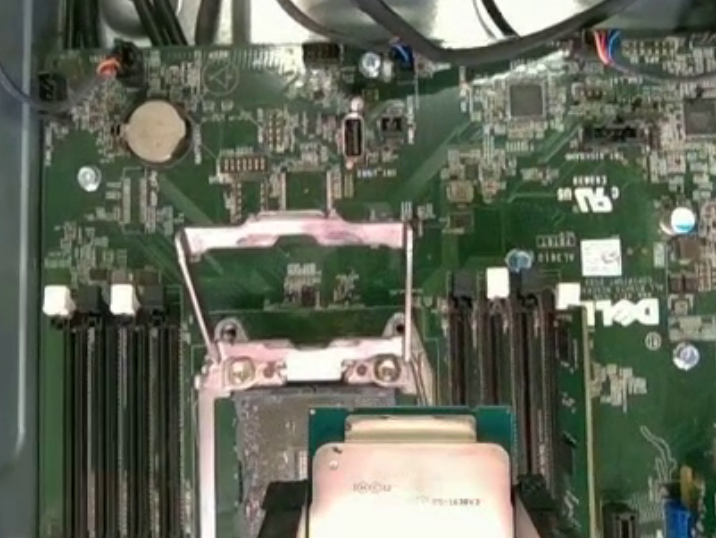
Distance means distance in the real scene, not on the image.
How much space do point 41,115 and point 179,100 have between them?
0.046 meters

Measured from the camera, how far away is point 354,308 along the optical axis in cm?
23.3

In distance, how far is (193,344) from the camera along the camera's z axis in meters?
0.233

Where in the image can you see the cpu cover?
(309, 233)

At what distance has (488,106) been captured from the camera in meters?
0.233

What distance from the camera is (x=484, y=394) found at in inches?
8.95

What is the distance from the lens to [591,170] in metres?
0.232

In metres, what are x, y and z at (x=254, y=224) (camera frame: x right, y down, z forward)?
(-0.026, -0.012, 0.182)

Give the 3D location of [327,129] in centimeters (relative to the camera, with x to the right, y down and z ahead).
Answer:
(-1.0, -4.6, 23.4)

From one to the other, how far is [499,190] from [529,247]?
0.021 meters

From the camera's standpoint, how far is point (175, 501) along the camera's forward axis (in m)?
0.232

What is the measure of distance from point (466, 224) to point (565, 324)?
4.4cm

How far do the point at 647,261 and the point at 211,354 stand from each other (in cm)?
14.3

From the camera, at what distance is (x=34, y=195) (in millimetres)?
234

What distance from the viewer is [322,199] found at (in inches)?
9.22
